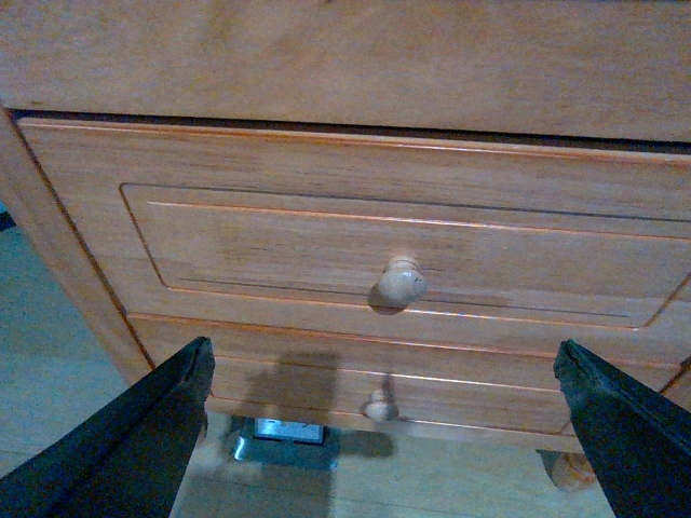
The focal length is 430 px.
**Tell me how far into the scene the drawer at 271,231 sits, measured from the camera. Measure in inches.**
8.7 inches

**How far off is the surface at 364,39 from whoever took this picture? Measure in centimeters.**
15.6 centimeters

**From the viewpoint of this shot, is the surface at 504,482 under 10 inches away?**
No

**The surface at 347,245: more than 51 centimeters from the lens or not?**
No

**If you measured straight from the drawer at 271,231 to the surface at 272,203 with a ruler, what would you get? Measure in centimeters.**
1.7 centimeters

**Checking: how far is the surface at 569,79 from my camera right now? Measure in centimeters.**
15.7 centimeters

